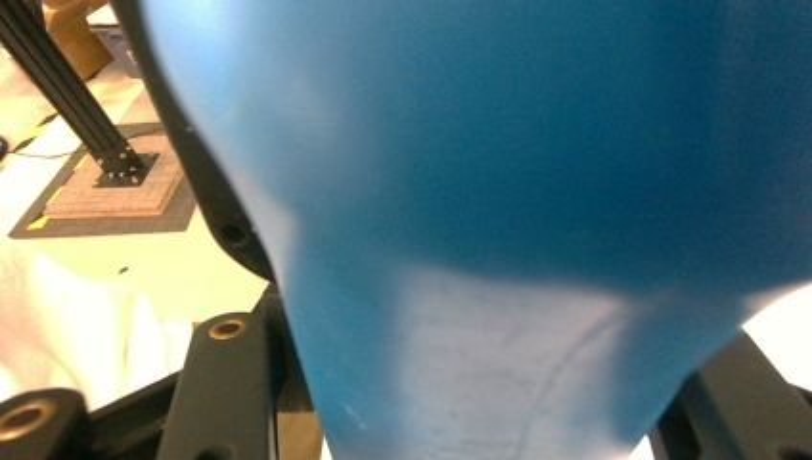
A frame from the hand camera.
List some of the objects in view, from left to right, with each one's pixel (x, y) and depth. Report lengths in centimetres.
1. black metal stand: [23, 35], 110.5 cm
2. white cloth: [58, 328], 33.1 cm
3. cardboard box: [66, 22], 172.4 cm
4. brown wooden board: [81, 196], 137.4 cm

